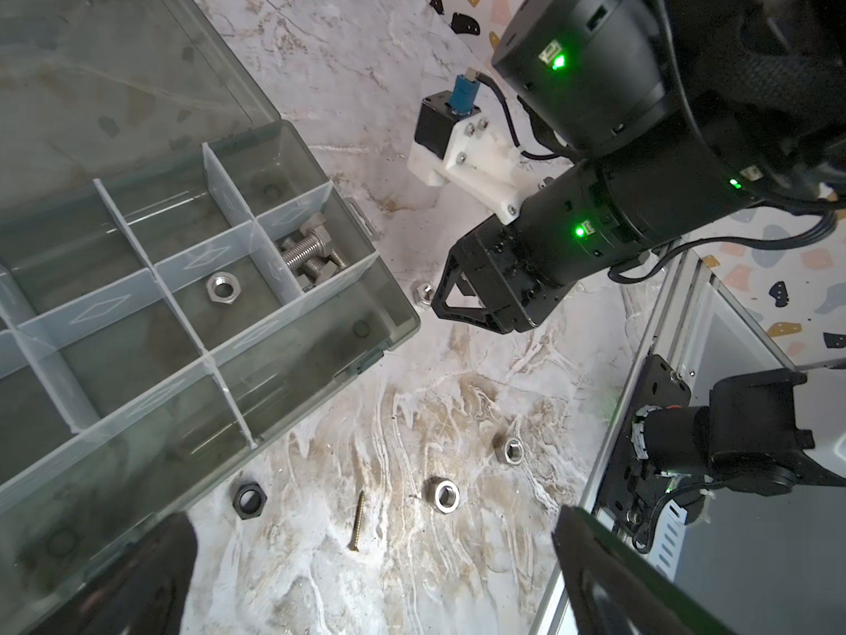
> Trimming the image upward from its lower edge, which of the black nut located at x=248, y=502 or the silver nut located at x=223, y=284 is the first to be trimmed off?
the black nut
> If this photo were printed on thin paper, held up to a light and viewed from the back, on which side would the silver nut located at x=223, y=284 be: left or right?
right
